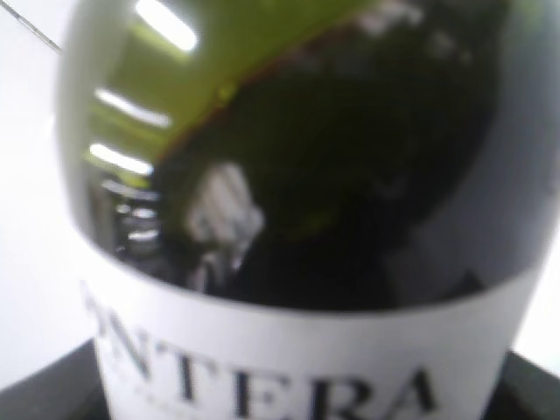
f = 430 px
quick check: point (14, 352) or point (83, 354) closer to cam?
Point (83, 354)
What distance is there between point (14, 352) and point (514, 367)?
417 millimeters
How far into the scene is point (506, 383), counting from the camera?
71 millimeters
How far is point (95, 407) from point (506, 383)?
66 millimeters
